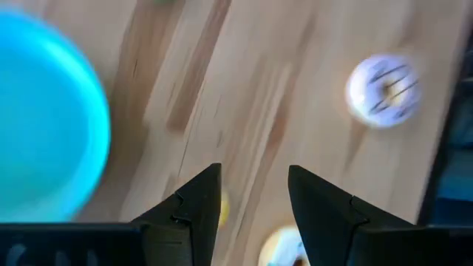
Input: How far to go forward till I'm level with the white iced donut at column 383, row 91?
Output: Looks like 17.5 cm.
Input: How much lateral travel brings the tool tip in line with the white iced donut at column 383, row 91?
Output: Should be 15.4 cm right.
